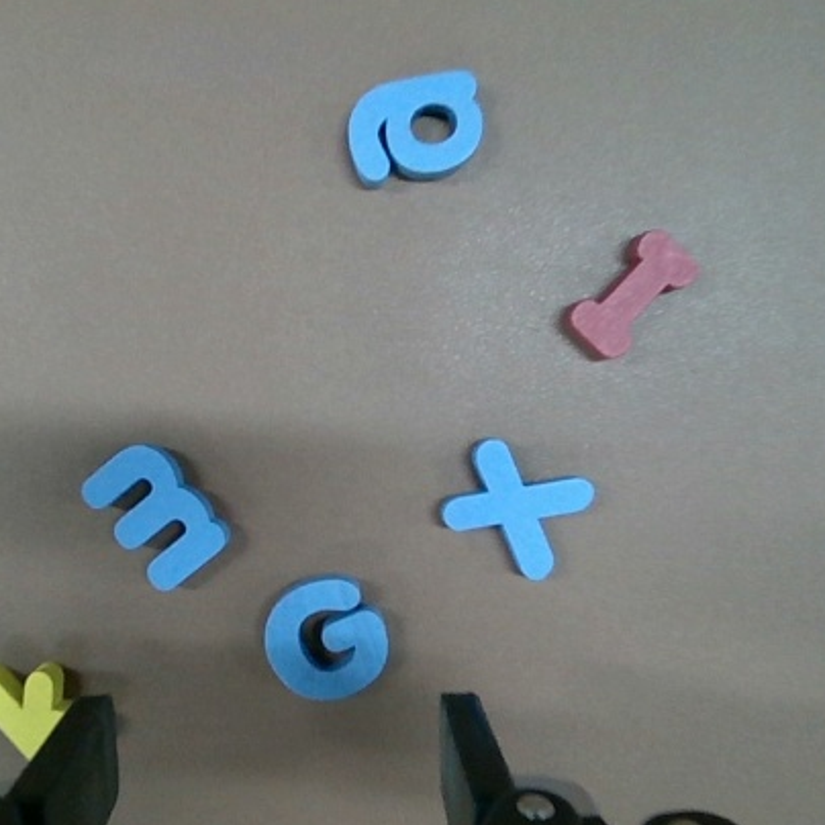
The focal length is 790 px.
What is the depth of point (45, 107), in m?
0.20
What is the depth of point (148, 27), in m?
0.20
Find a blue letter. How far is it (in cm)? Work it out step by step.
Location: (172, 501)
Edge pixels: (120, 541), (188, 486)
Span in pixels = sqrt((188 - 120)**2 + (541 - 486)**2) = 87 px
Physical span ~ 2.3 cm
Distance = focal length * physical span / span in pixels = 790 * 2.3 / 87 = 20.9 cm
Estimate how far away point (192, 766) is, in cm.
21.5
